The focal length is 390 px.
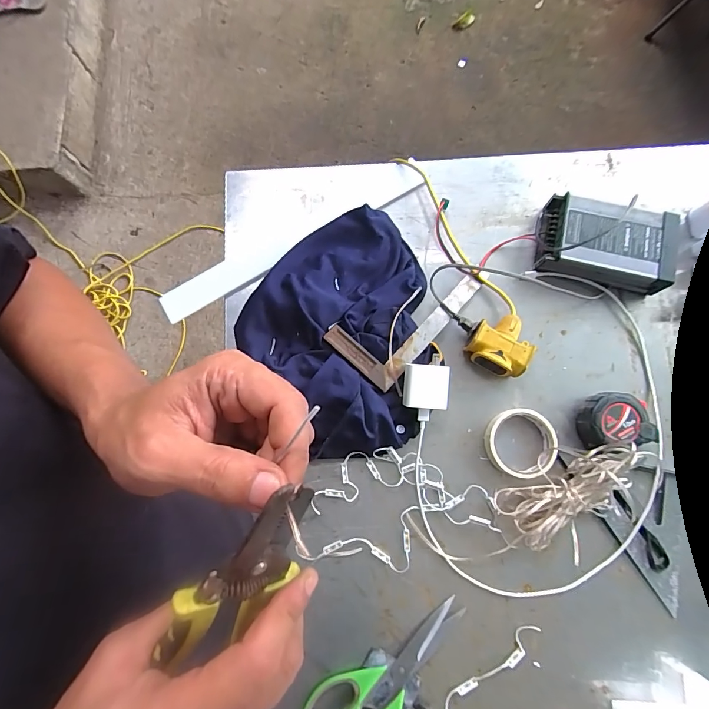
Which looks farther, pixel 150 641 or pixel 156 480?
pixel 150 641

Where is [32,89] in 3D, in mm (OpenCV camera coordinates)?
(-1241, -1023, 1490)

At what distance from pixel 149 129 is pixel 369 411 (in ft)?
5.69

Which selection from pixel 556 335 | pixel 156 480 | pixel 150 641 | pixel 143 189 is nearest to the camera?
pixel 156 480

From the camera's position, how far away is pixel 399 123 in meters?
1.57

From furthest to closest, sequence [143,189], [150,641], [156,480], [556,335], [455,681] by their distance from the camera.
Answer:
[143,189] → [556,335] → [455,681] → [150,641] → [156,480]

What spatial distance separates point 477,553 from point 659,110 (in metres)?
1.94

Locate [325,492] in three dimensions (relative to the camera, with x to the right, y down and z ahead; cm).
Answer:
(-3.9, 18.6, 52.0)

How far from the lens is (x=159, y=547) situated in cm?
27.6

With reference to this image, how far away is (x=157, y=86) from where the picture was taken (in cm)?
162.5

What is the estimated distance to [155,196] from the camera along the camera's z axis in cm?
152.1

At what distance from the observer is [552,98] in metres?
1.53

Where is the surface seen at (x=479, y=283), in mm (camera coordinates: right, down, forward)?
(188, -107, 584)

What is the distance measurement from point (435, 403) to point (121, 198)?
156.1cm

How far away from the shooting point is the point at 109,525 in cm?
23.0

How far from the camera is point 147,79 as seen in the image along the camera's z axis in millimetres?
1635

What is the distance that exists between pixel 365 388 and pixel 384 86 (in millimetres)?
1608

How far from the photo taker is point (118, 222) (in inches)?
59.16

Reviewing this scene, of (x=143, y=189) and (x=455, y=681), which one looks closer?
(x=455, y=681)

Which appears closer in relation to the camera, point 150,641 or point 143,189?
point 150,641

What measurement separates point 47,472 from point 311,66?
6.419ft

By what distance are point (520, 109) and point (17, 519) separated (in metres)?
1.91

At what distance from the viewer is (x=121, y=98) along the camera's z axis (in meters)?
1.62
